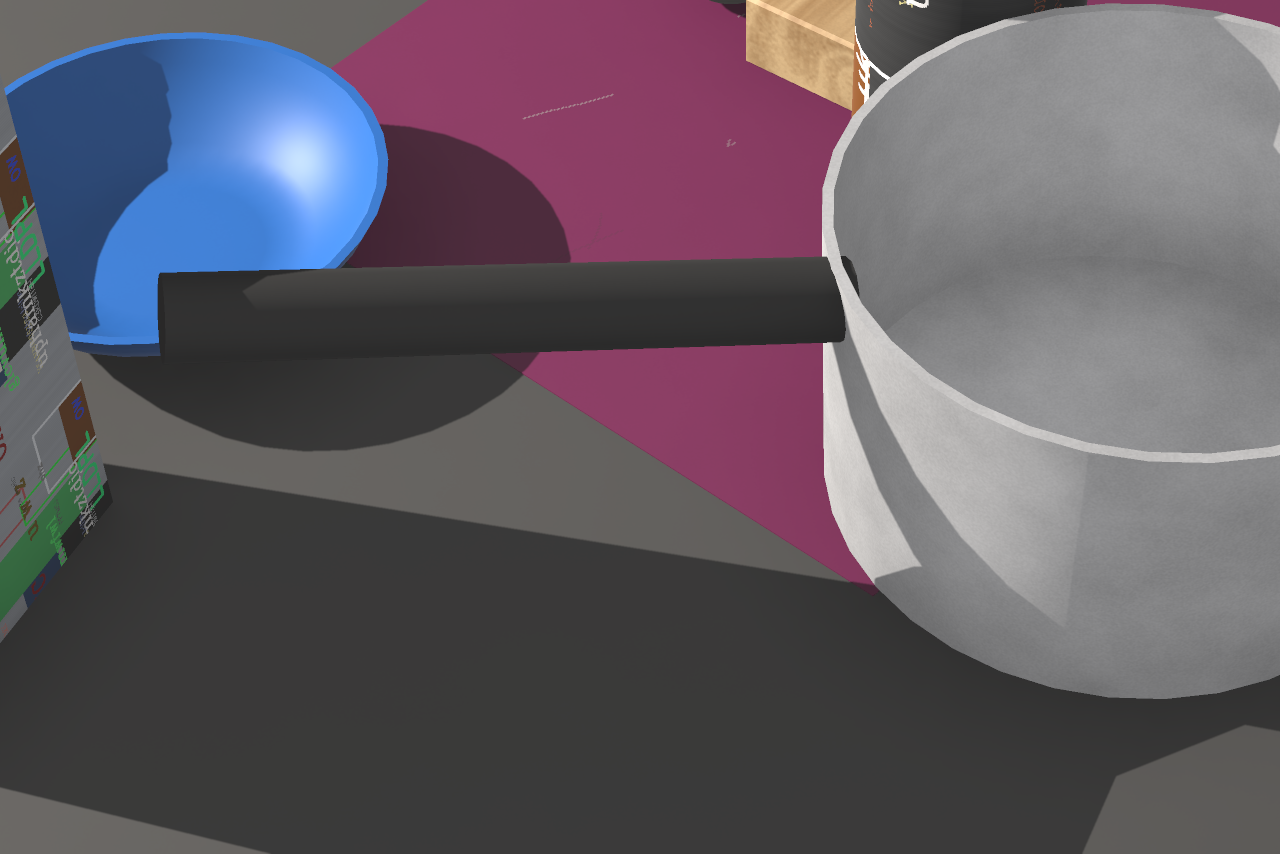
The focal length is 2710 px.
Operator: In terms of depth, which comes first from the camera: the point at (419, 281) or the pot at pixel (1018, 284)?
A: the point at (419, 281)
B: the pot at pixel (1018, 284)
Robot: A
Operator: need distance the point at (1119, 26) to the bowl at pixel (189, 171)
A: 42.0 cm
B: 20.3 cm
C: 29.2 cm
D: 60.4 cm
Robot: C
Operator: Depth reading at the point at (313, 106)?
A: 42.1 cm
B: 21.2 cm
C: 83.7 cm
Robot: C
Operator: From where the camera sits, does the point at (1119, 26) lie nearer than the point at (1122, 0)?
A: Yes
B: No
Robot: A
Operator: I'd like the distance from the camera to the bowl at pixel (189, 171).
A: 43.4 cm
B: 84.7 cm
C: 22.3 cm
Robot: B
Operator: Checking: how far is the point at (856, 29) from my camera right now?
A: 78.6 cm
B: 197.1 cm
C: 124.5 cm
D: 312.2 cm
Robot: A
